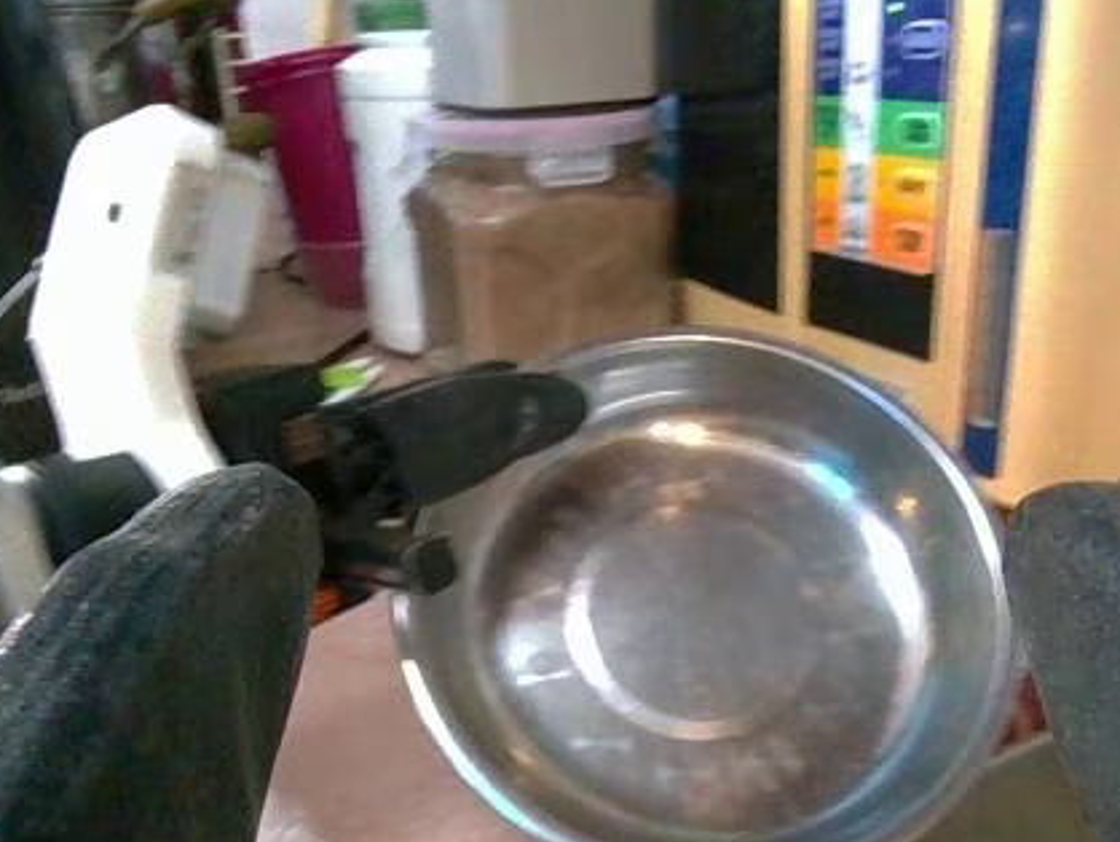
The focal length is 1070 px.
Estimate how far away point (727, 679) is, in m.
0.291
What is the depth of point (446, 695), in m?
0.275
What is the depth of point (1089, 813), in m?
0.086
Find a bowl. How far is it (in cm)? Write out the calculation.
Location: (711, 655)
Endpoints: (540, 835), (900, 406)
Size in pixels = sqrt((900 - 540)**2 + (835 - 406)**2) = 560 px
Physical size ~ 14.1 cm
Distance = focal length * physical size / size in pixels = 1070 * 14.1 / 560 = 26.9 cm
